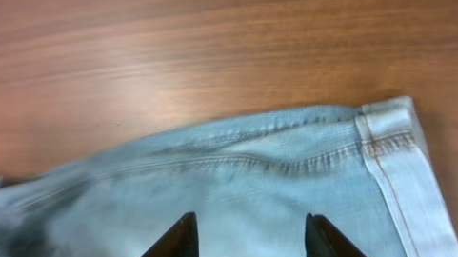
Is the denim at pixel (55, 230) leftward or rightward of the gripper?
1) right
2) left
2)
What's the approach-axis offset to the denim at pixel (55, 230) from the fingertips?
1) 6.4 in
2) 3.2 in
1)
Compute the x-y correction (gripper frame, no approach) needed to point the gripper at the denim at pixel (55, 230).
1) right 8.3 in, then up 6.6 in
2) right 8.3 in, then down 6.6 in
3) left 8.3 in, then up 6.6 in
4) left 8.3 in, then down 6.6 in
4)
